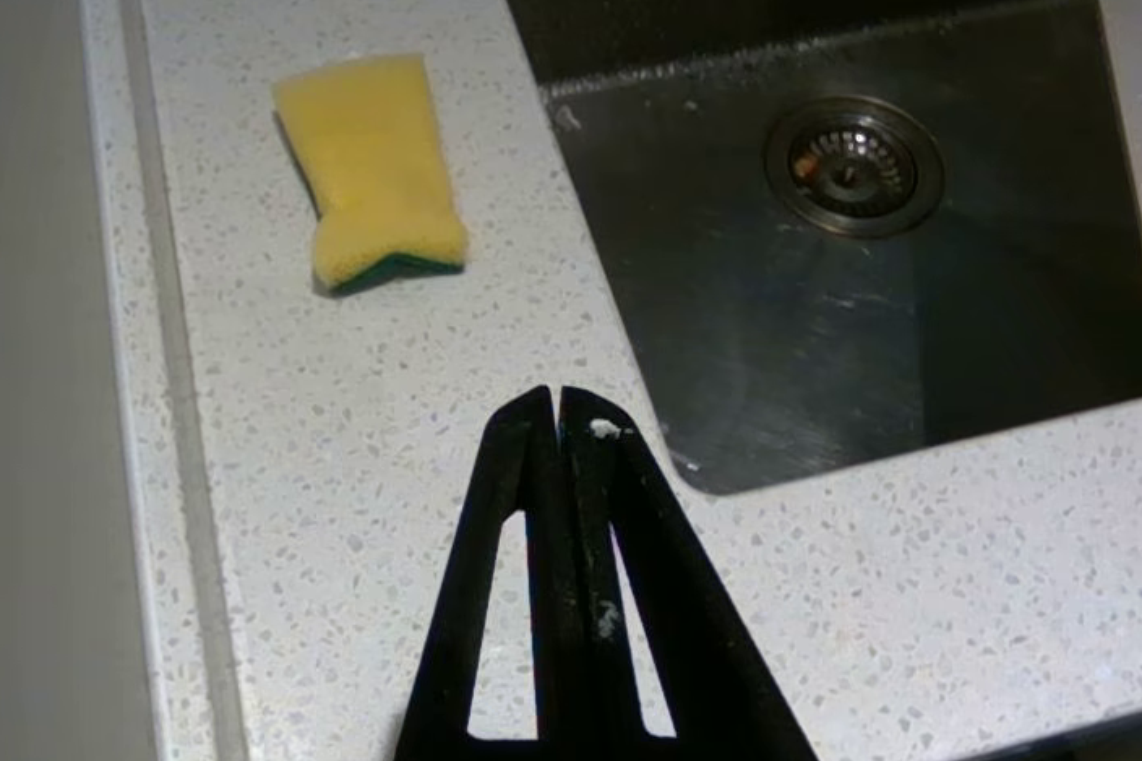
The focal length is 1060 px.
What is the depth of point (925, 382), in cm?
62.1
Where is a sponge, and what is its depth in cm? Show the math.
Location: (352, 107)
Edges: (310, 187), (441, 157)
Span in pixels = √((441 - 310)² + (187 - 157)²) = 134 px
Real span ≈ 4.9 cm
Distance = focal length · real span / span in pixels = 1060 · 4.9 / 134 = 38.8 cm
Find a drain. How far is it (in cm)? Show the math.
Location: (850, 148)
Edges: (766, 157), (943, 177)
Span in pixels = √((943 - 766)² + (177 - 157)²) = 178 px
Real span ≈ 11.8 cm
Distance = focal length · real span / span in pixels = 1060 · 11.8 / 178 = 70.3 cm
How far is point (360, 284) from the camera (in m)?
0.39
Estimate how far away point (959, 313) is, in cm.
64.2
